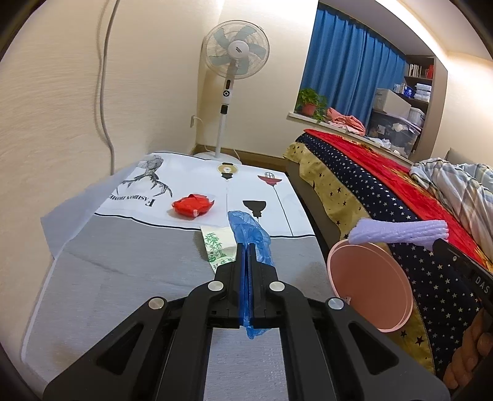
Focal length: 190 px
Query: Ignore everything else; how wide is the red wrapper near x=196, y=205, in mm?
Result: 68
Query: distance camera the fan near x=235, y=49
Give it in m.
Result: 0.880
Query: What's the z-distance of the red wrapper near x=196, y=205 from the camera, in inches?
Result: 14.3
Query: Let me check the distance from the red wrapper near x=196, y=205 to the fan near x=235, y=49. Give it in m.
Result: 1.063
